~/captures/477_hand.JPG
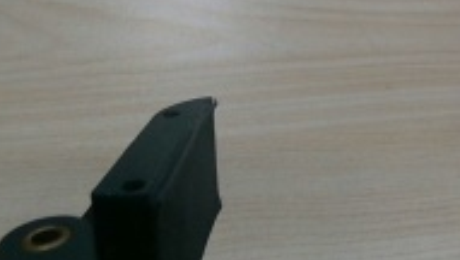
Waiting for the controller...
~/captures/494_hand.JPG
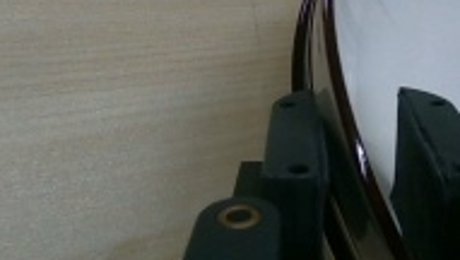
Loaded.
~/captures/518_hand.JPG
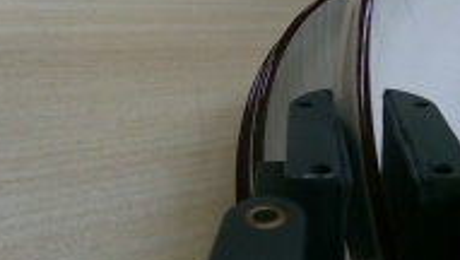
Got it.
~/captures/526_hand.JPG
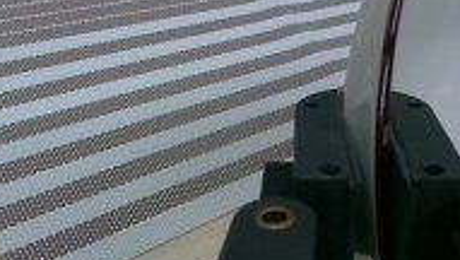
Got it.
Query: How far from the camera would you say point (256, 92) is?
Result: 32.7cm
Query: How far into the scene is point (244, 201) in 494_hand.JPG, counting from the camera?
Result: 7.4cm
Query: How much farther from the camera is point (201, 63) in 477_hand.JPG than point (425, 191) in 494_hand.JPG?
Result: 11.9cm
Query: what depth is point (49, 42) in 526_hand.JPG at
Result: 32.5cm
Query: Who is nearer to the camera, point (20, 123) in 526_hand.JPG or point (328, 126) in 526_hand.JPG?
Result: point (328, 126) in 526_hand.JPG
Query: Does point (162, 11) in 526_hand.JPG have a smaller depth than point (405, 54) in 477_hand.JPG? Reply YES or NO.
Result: NO
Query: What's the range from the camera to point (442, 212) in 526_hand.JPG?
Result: 7.2cm
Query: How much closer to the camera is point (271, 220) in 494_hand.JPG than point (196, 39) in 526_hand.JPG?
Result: 28.3cm
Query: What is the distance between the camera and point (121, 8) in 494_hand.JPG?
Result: 15.4cm
